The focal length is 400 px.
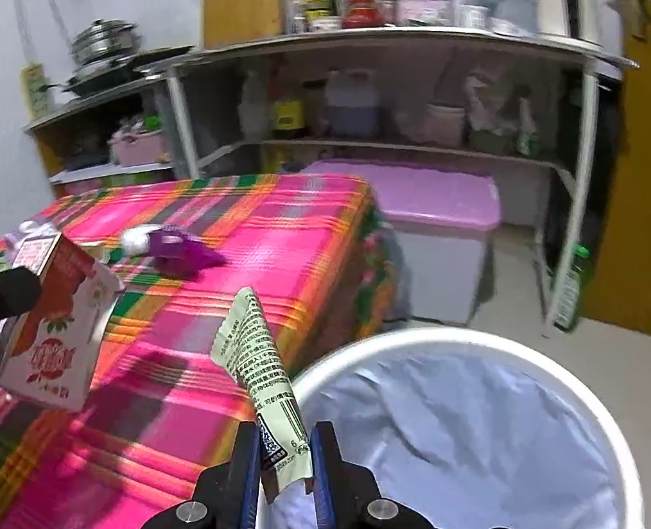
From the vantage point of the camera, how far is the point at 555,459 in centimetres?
22.4

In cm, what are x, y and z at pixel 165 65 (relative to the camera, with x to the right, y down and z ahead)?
(-40.8, -56.3, 91.9)

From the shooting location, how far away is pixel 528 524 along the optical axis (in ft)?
0.719

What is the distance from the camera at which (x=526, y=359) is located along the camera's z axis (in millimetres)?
254

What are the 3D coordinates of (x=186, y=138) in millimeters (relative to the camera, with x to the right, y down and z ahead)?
(-379, -370, 1038)

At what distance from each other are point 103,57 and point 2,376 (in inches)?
63.94

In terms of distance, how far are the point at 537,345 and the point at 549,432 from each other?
800 millimetres

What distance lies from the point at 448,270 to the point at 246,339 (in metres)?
0.827

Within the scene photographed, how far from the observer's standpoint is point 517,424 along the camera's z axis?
0.258 meters

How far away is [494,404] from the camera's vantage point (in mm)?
270

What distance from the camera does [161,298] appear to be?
0.305 metres

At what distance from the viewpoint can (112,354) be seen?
0.816 feet

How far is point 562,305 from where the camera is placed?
0.915m

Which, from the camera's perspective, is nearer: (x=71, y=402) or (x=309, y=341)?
(x=71, y=402)

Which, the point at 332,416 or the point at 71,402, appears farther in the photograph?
the point at 332,416

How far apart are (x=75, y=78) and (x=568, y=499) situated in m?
1.532

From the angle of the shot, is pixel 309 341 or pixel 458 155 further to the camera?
pixel 458 155
